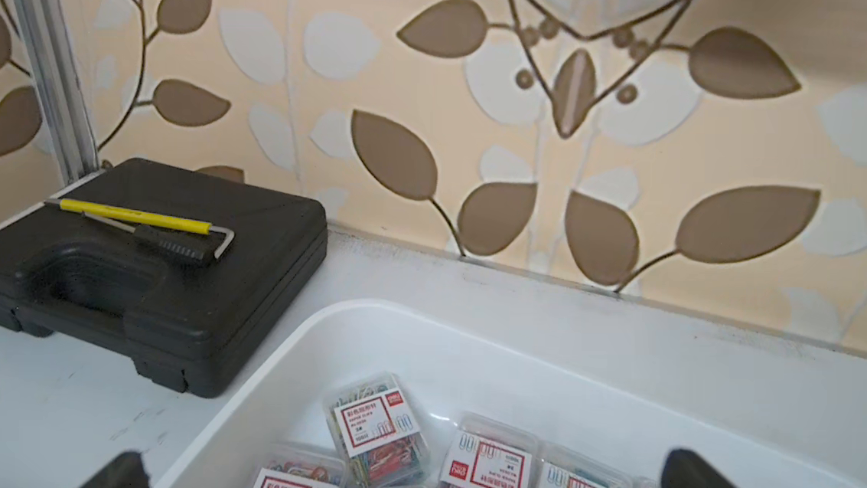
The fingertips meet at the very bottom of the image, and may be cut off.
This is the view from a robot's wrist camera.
Query: How far is the black hard case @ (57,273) from where the picture was taken? Reply in plain English.
Result: The depth is 16.6 inches.
Query: Tell me which way, left or right, the TCP should go for the black hard case. Reply in plain English.
Result: For the black hard case, it's left.
